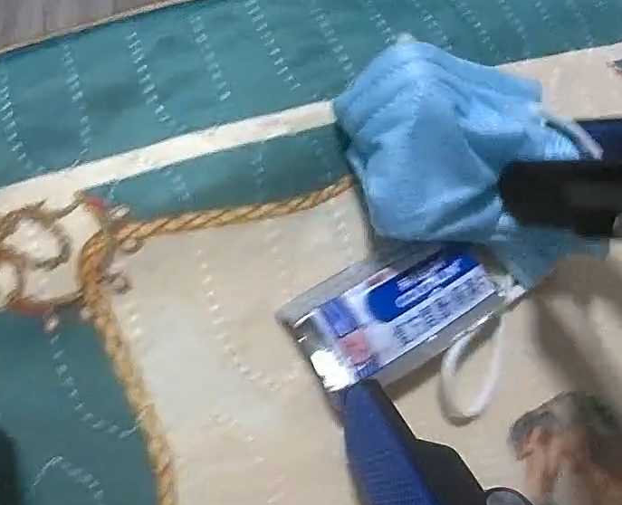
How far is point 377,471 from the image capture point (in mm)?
104

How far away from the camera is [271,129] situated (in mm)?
144

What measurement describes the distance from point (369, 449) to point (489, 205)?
6.4 cm

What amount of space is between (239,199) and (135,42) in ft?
0.18

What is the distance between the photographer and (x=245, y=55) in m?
0.15

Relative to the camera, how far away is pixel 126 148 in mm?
133

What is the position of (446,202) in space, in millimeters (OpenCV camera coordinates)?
(32, -11, 127)

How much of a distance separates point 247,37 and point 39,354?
0.339ft

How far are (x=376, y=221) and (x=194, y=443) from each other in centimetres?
6.5

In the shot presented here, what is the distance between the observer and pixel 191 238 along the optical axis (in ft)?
0.43

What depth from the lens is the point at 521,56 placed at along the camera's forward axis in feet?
0.58

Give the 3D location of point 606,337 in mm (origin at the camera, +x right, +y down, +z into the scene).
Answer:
(95, 25, 157)

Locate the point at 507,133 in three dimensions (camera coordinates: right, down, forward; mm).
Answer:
(48, -28, 127)

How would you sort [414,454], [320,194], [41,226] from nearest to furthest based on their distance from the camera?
[414,454] < [41,226] < [320,194]

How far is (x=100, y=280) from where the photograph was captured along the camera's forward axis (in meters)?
0.12

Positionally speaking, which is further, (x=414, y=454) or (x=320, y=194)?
(x=320, y=194)

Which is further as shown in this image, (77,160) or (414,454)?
(77,160)

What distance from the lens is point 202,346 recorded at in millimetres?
127

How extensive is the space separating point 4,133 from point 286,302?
0.08 m

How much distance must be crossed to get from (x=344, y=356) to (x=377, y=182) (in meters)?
0.04

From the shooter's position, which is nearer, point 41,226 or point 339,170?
point 41,226

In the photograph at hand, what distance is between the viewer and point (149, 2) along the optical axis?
1.466 feet

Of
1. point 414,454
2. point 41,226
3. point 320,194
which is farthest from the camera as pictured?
point 320,194
